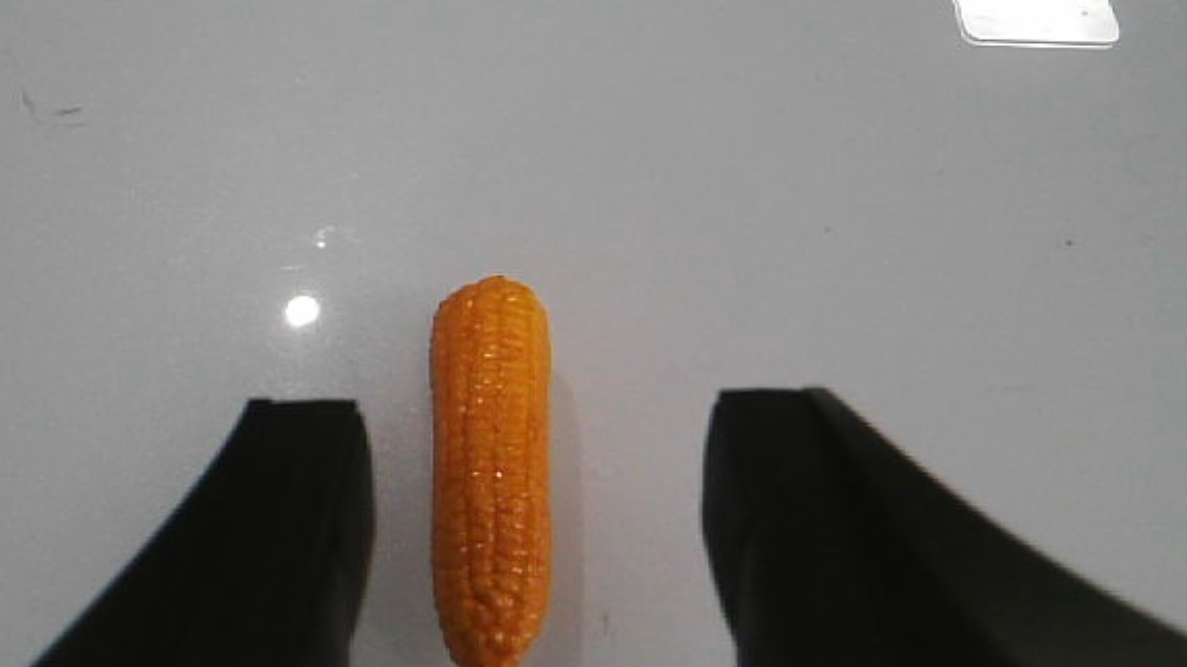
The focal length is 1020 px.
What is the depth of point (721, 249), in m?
0.428
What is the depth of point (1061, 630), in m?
0.074
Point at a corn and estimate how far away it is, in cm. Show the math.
Position in the image: (489, 330)
Endpoints: (433, 482), (547, 482)
Size in the image = 547 - 433 = 114 px
Physical size ≈ 3.7 cm
Distance = focal length * physical size / size in the image = 1020 * 3.7 / 114 = 33.1 cm
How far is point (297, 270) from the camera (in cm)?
42.6
